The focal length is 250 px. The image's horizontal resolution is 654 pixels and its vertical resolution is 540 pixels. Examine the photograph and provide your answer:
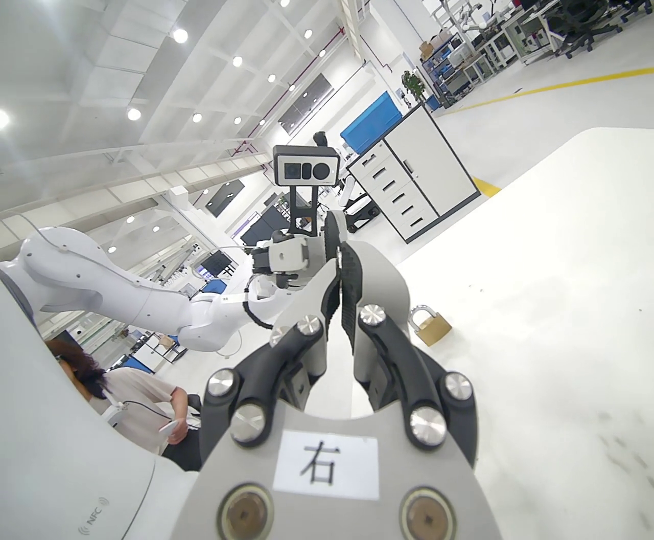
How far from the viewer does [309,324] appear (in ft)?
0.277

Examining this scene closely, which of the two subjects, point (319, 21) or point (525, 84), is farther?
point (319, 21)

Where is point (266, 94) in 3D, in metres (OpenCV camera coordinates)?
(-1.421, -3.694, 5.570)

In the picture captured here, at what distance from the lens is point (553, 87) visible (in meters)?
2.393

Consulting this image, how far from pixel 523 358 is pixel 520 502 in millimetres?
125

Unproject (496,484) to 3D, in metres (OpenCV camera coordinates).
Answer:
(0.138, 0.189, 0.181)

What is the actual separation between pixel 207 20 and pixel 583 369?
4.733 m

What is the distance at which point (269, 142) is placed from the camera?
6007mm

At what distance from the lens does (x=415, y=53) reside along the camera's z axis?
484.9 cm

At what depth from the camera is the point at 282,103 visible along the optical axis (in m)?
5.761

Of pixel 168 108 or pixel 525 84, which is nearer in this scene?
pixel 525 84

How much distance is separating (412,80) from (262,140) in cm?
365.2

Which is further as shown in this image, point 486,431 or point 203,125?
point 203,125

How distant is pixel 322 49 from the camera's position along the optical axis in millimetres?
5454

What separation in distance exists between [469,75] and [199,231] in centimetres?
625.2

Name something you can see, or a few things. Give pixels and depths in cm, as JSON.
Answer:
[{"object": "white table", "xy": [536, 256], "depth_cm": 31.5}]

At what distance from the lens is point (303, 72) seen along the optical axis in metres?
5.575

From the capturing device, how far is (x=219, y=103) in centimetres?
470.0
